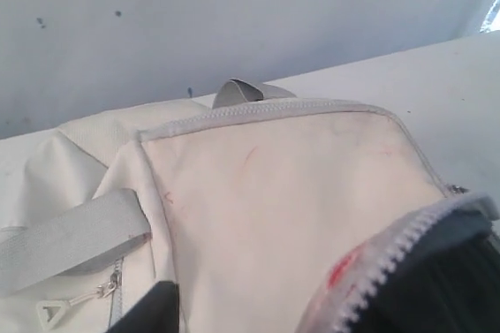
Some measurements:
Would moving right or moving left take the gripper toward the grey webbing strap @ (79, 242)?
A. left B. right
Answer: A
would the gripper's fingertips end up beyond the grey webbing strap @ (79, 242) after going 8 centimeters forward?
A. Yes B. No
Answer: B
